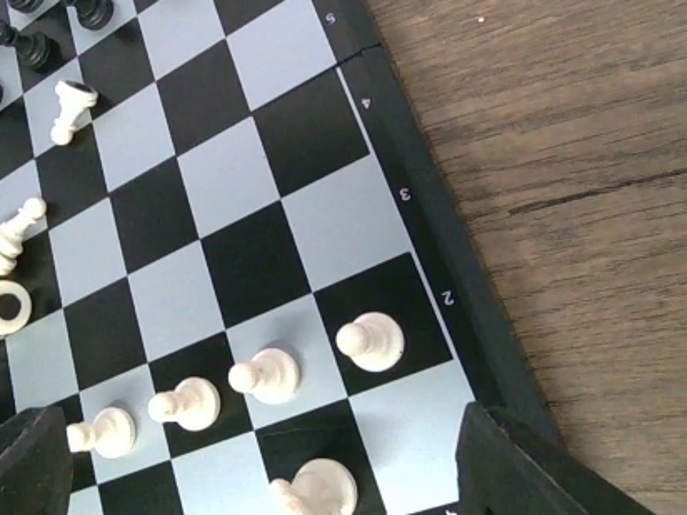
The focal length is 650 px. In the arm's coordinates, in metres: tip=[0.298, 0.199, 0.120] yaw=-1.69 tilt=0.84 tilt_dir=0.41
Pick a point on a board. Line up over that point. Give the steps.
Board: pixel (245, 197)
Where the gripper would land: (431, 421)
Error right in the image: about -0.055 m
Error up in the image: about 0.068 m
Image right, in the arm's axes = (cos(yaw), sin(yaw)) = (cos(-1.69), sin(-1.69)) = (-0.119, -0.993)
Image up, in the arm's axes = (-sin(yaw), cos(yaw)) = (0.993, -0.119)
Move = error right * image right + error up * image up = -0.055 * (-0.119, -0.993) + 0.068 * (0.993, -0.119) = (0.074, 0.047) m
New position = tip + move = (0.298, 0.199) + (0.074, 0.047) = (0.372, 0.246) m
Length of the move = sqrt(0.074^2 + 0.047^2) = 0.088 m
Lined up already (within 0.02 m)? 0.088 >= 0.02, so no
